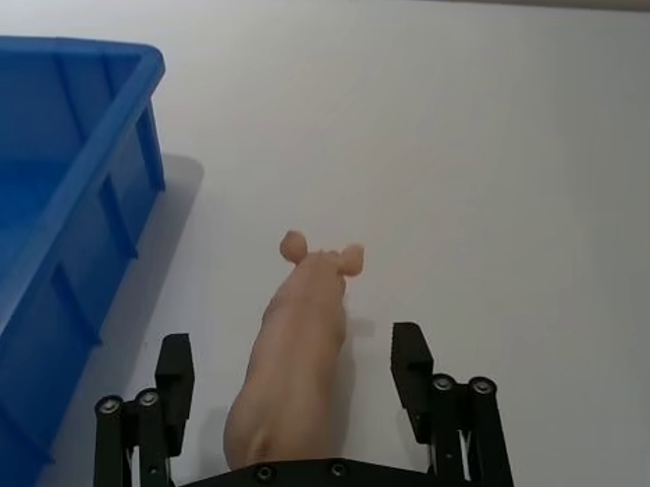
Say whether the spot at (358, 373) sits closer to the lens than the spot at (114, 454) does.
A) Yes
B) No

B) No

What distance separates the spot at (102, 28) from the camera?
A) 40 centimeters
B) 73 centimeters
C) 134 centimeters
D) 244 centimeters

A) 40 centimeters

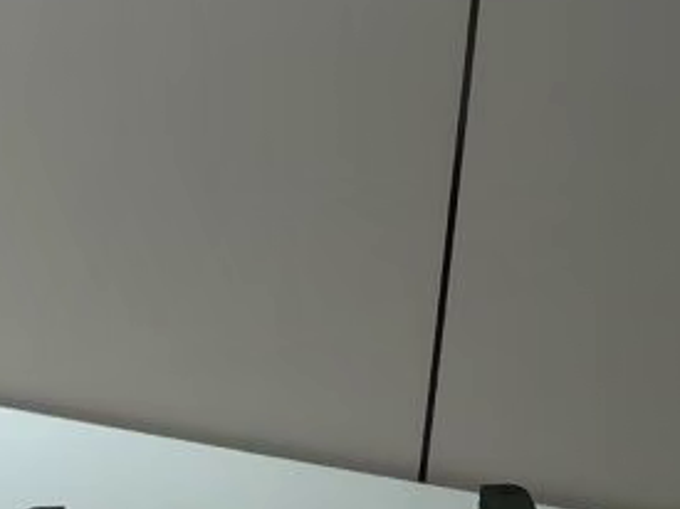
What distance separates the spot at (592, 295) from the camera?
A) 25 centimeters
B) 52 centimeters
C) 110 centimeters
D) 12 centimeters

B) 52 centimeters

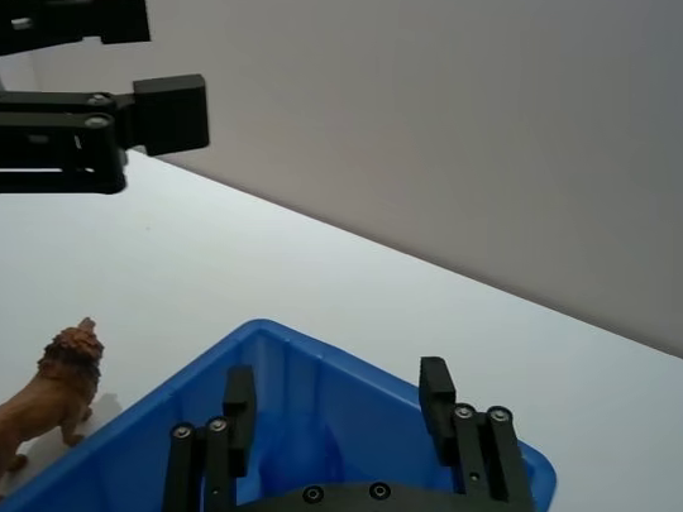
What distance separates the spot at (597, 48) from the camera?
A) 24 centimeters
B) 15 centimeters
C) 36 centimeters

C) 36 centimeters

